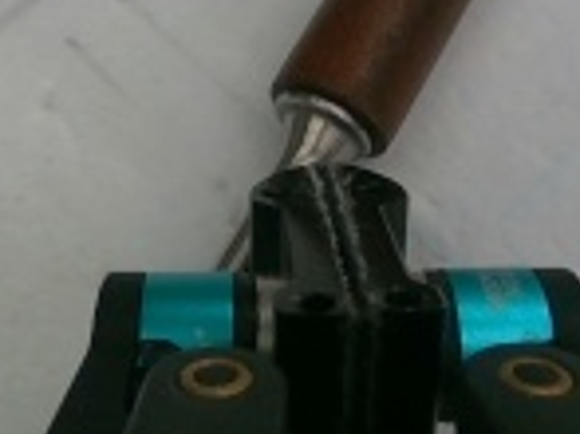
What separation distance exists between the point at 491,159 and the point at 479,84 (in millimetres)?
12

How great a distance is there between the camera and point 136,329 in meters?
0.08

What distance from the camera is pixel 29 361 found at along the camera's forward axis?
11.0 centimetres

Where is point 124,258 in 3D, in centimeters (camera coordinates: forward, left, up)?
(11.5, 2.3, -0.6)

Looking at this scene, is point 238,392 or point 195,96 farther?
point 195,96

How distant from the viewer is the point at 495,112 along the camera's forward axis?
12.0 cm

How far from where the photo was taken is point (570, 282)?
8.3cm

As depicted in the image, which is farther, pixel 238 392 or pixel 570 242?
pixel 570 242

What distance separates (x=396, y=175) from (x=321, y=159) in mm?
19

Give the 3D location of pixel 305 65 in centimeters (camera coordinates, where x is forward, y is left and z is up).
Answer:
(9.9, -0.2, 1.7)

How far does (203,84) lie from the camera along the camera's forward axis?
0.12 metres

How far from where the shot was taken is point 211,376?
0.07 meters

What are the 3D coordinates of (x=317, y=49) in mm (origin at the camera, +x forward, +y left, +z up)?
(102, -3, 20)

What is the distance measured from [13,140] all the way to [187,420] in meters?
0.07

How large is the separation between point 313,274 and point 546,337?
22mm

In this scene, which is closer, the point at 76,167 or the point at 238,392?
the point at 238,392

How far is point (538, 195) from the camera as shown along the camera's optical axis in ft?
0.38

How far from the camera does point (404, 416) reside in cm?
7.6

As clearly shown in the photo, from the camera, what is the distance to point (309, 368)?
75 millimetres

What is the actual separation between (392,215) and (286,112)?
30 mm

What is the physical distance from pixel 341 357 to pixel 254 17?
2.73 inches
